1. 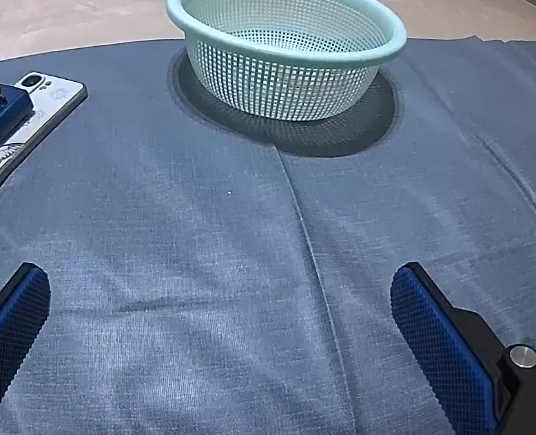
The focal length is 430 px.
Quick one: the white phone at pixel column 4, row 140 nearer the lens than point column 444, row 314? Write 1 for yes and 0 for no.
0

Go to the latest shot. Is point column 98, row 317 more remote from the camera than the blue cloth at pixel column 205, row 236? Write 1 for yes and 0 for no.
0

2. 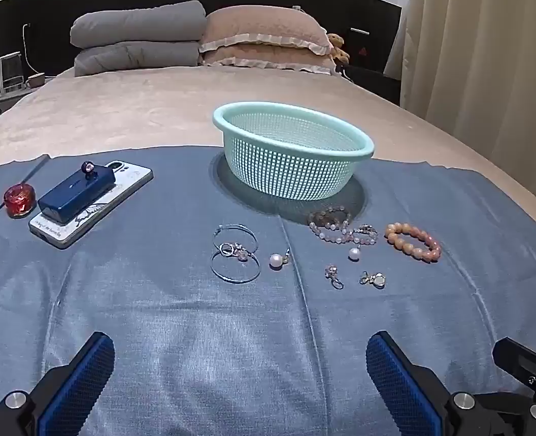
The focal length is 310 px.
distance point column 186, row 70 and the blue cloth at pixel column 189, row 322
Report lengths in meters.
1.198

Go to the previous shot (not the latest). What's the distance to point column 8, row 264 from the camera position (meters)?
0.225

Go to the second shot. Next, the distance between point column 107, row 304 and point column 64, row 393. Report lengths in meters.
0.178

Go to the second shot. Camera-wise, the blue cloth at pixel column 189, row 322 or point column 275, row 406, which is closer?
point column 275, row 406

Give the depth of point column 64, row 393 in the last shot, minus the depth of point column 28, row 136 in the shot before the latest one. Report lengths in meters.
-0.235

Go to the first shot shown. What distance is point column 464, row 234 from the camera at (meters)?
0.279

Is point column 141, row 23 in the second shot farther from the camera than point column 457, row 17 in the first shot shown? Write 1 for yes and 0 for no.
1

